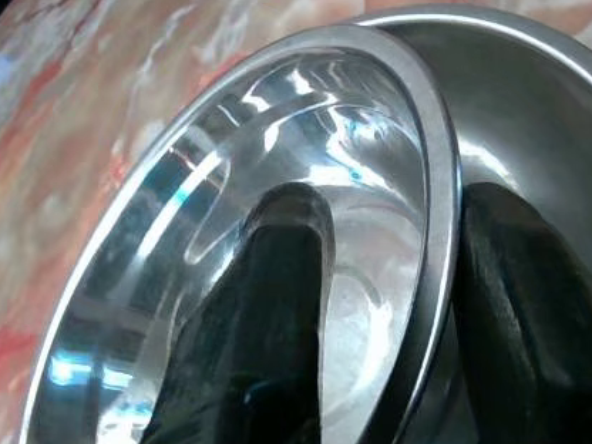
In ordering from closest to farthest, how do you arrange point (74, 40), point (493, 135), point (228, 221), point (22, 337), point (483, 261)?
point (483, 261)
point (493, 135)
point (228, 221)
point (22, 337)
point (74, 40)

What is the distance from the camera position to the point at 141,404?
0.179 meters

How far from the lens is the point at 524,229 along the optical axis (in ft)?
0.243

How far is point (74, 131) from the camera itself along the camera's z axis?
15.50 inches

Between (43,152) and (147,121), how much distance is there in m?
0.131

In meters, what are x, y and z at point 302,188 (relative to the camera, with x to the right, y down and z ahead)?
(0.001, -0.005, 0.089)

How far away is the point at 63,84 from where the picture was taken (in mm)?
459

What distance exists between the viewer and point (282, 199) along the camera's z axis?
8.5 centimetres

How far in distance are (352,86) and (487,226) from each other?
0.071 m

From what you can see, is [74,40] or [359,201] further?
[74,40]

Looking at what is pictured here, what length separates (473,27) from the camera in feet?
0.489

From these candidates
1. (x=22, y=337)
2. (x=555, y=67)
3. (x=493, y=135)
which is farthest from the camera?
(x=22, y=337)

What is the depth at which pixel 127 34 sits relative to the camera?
0.417m

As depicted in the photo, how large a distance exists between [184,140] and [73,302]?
63 mm

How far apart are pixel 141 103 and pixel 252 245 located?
0.957 feet

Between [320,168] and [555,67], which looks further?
[320,168]

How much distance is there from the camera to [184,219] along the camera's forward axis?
0.629 ft

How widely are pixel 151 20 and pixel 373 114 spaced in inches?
12.22

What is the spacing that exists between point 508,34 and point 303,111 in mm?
58

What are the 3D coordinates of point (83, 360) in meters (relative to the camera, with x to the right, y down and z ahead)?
(-0.067, 0.044, 0.186)

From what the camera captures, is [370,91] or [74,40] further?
[74,40]

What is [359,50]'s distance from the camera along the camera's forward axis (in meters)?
0.129

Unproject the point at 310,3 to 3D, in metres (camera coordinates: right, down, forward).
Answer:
(0.008, -0.107, 0.271)
